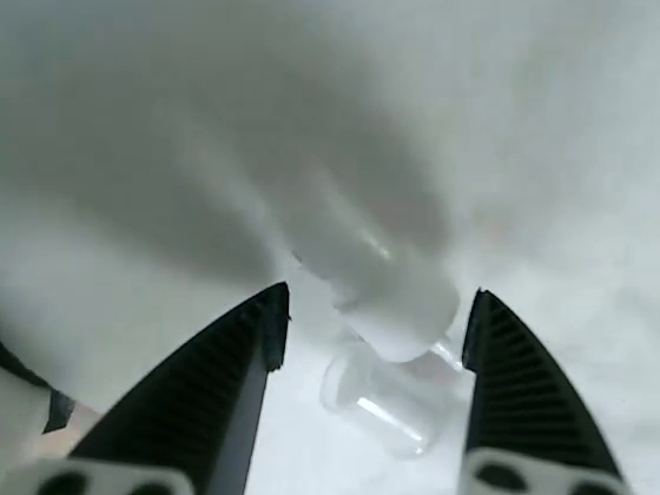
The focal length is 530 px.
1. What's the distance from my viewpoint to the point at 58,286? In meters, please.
In this image, the depth of the point at 58,286 is roughly 0.130 m.
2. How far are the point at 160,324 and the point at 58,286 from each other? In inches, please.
The straight-line distance between the point at 160,324 and the point at 58,286 is 1.0 in.
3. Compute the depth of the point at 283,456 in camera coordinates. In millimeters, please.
The depth of the point at 283,456 is 163 mm.
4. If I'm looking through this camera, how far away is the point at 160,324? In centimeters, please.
The point at 160,324 appears at a camera distance of 13.8 cm.
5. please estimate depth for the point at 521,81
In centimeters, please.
The point at 521,81 sits 12.1 cm from the camera.
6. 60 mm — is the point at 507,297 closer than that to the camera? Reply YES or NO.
NO
